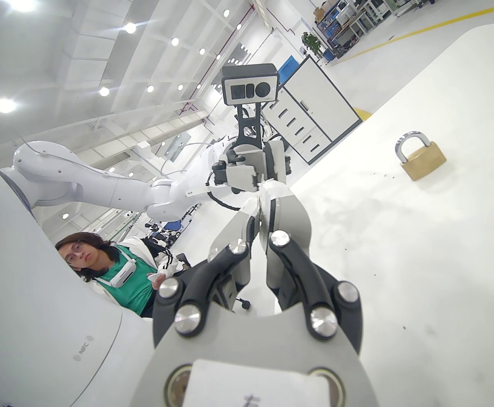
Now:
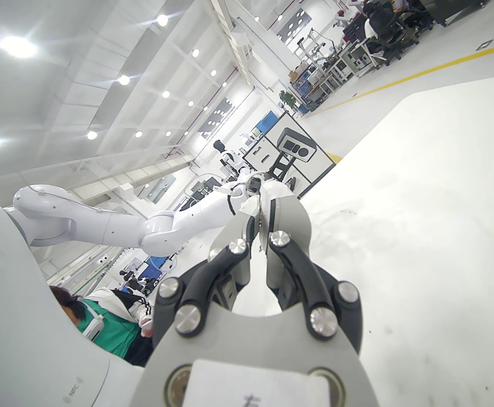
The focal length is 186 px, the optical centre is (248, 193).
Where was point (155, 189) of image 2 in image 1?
[171, 147]
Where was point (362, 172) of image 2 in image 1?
[407, 124]
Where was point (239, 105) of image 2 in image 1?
[255, 52]
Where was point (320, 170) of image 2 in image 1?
[343, 127]
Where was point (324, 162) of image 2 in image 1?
[350, 117]
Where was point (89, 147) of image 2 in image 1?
[103, 104]
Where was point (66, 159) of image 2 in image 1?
[79, 118]
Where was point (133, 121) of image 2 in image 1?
[143, 74]
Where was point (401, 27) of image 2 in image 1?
out of view
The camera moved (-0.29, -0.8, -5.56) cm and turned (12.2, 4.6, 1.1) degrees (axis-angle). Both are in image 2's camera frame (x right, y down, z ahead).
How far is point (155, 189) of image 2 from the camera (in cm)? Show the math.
Same point in image 1: (171, 147)
Lens distortion: small
Corrected for the turn = (171, 147) rotated by (-12.2, -4.6, -1.1) degrees = (155, 188)
Parallax in y = 188 − 189 = -1 px, too small to triangulate
Estimated depth ≈ 562.1 cm
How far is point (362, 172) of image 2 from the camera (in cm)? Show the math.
Same point in image 1: (407, 124)
Lens distortion: too large to triangulate
Estimated depth ≈ 42.9 cm
